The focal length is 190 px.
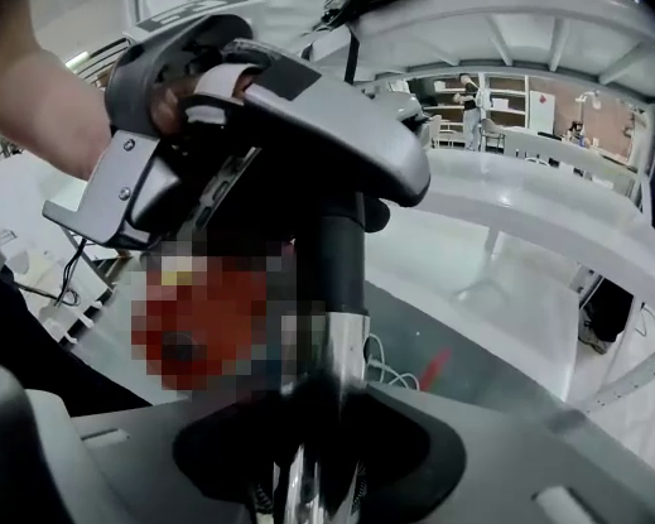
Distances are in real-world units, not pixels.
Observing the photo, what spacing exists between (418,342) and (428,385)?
12.1 centimetres

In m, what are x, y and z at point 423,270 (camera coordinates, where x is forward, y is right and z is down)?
(0.828, 0.440, 0.034)

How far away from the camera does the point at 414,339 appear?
48.6 centimetres

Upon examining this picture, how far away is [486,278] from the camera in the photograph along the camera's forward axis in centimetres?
69.9

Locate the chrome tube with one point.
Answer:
(337, 347)

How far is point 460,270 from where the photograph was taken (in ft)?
2.529

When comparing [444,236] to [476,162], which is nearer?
[476,162]

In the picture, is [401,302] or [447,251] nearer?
[401,302]

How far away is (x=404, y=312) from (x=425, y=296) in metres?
0.220

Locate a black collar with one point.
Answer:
(337, 255)

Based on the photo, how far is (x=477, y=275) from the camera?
72.4 centimetres

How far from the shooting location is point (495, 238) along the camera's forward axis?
82.4 cm

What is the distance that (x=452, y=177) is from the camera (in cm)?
42.1

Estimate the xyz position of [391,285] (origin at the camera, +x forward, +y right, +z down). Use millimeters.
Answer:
(802, 280, 101)

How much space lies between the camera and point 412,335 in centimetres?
49.7

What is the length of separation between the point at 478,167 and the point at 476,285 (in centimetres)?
47.6

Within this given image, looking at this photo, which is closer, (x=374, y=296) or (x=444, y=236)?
(x=374, y=296)

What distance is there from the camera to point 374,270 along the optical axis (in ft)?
2.977

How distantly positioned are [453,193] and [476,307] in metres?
0.508
